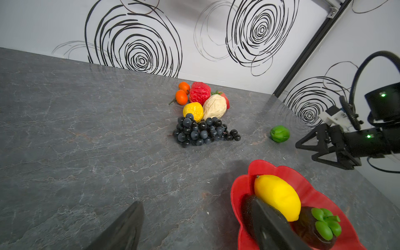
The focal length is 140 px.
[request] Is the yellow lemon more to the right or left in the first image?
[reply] Right
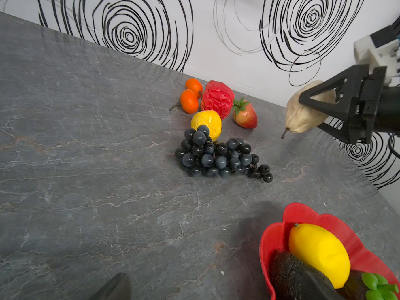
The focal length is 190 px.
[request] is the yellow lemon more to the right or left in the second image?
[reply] Right
